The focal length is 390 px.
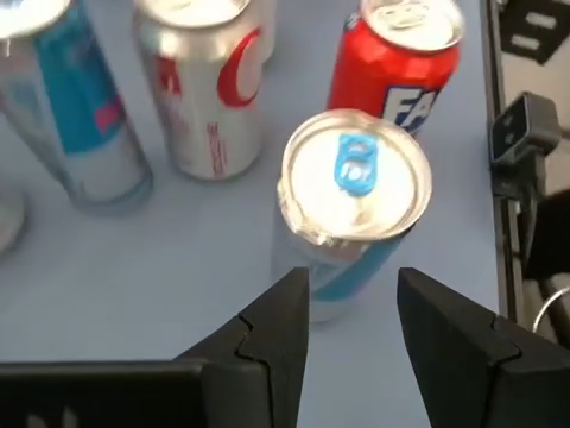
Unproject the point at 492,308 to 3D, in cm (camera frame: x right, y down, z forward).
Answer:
(14.6, 6.7, 25.7)

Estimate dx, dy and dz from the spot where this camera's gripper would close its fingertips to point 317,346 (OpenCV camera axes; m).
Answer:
(0.001, 0.061, 0.125)

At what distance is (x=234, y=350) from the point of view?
0.06 meters

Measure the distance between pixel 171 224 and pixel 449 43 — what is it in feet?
0.65

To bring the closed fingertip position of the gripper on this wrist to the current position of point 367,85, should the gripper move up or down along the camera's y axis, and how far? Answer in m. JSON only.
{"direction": "up", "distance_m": 0.088}

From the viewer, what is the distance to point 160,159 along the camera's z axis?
11.28 inches

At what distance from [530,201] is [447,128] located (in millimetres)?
110

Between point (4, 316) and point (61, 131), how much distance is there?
0.11 metres

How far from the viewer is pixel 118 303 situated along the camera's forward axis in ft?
0.76

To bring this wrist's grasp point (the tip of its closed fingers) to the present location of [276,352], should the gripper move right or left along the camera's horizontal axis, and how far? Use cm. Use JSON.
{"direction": "left", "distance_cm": 2.1}

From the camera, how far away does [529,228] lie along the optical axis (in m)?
0.26

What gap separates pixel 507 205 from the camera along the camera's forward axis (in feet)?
0.91

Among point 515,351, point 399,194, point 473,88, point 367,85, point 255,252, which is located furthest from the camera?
point 473,88

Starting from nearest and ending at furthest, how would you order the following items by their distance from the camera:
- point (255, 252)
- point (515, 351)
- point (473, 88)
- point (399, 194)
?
point (515, 351), point (399, 194), point (255, 252), point (473, 88)

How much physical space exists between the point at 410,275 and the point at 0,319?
22.8cm

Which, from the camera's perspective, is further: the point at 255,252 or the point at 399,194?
the point at 255,252

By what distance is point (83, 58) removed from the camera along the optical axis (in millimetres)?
174

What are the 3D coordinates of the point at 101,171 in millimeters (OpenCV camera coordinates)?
(-103, -24, 226)

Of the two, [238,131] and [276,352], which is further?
[238,131]

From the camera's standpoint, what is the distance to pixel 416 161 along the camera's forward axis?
0.14 metres

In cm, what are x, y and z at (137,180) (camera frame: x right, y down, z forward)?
(-9.3, -2.1, 25.2)

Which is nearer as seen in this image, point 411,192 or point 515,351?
point 515,351

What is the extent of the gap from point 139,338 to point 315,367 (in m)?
0.10

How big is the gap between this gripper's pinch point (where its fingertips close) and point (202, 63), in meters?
0.14

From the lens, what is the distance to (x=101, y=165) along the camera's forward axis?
223 millimetres

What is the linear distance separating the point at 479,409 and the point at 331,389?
176mm

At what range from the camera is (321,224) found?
13.1 centimetres
